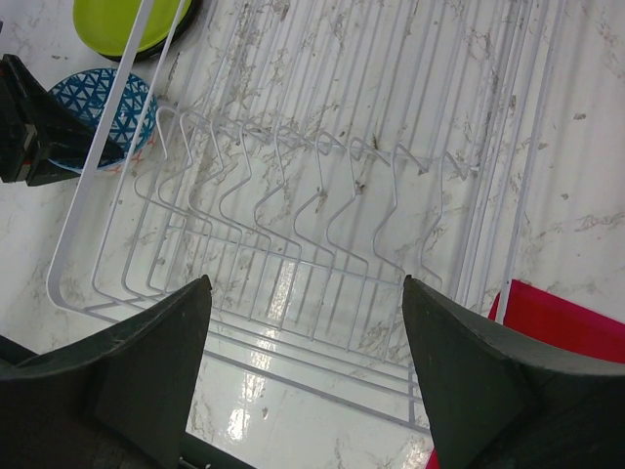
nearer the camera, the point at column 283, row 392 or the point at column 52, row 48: The point at column 283, row 392.
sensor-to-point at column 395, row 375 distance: 0.32 metres.
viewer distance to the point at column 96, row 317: 0.39 metres.
